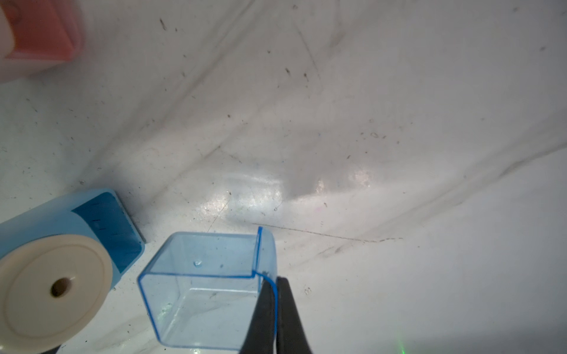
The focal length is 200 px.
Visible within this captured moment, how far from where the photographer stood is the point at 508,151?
10.1 cm

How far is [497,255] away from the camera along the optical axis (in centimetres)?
12.4

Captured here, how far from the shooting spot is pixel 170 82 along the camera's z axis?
11.1 centimetres

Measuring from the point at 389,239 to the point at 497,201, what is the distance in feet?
0.193

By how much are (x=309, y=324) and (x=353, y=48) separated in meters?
0.196

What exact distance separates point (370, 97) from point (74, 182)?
0.210 meters

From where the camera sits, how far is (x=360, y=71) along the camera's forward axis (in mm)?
97

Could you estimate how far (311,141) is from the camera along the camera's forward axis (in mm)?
113

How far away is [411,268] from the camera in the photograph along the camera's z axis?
5.37 inches

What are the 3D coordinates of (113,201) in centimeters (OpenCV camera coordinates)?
(-11.9, 1.7, 14.6)

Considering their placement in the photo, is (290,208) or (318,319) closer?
(290,208)

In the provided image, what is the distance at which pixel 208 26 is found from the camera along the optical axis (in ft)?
0.322

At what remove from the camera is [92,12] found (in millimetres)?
103

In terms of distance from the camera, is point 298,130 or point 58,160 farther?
point 58,160

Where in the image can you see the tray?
(199, 290)

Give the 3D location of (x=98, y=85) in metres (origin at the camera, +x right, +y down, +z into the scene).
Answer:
(-0.105, -0.051, 0.117)

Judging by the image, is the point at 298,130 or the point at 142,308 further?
the point at 142,308

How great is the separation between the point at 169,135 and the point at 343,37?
0.358 ft
